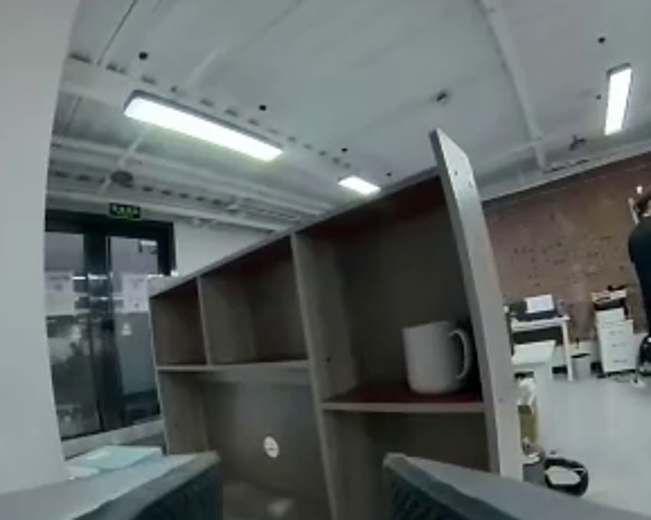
Report the depth difference of the spot at 553,223 with respect to the spot at 154,422. (Unit: feet) No need to be exact. Just the number. 2
Report the depth difference of the spot at 291,183 with respect to the spot at 84,196. (Unit: feet) No need to be exact. Just the number. 3
Report the depth difference of the spot at 411,154 with respect to the spot at 311,86. (Unit: feet) No need to be exact. Just the number. 4
What's the distance between the spot at 154,422 and the spot at 553,223, in feet? No need to be exact. Just the number. 17
Checking: how far is the spot at 553,298 from my camera right now, in feet? No need to be exact. Just the number. 12
How far is it from the spot at 311,86 over to the spot at 411,154, in feet? No need to be exact. Just the number. 5
